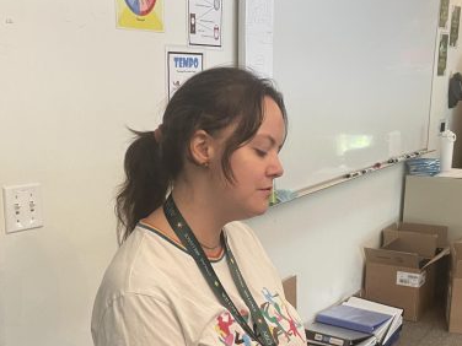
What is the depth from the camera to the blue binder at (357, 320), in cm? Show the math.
Edges: (320, 311), (383, 326)
True size parallel to the image plane: about 30.1 cm
Apparent size = sqrt((383 - 320)^2 + (326 - 311)^2) = 65 px
Focal length: about 650 px
Depth = focal length * true size / apparent size = 650 * 30.1 / 65 = 301.0 cm
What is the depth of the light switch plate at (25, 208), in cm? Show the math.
Edges: (23, 184), (23, 231)
True size parallel to the image plane: about 10.6 cm
Apparent size = 231 - 184 = 47 px
Depth = focal length * true size / apparent size = 650 * 10.6 / 47 = 146.6 cm
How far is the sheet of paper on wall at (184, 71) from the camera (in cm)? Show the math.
Edges: (171, 50), (171, 97)
True size parallel to the image plane: about 13.6 cm
Apparent size = 97 - 50 = 47 px
Depth = focal length * true size / apparent size = 650 * 13.6 / 47 = 188.1 cm
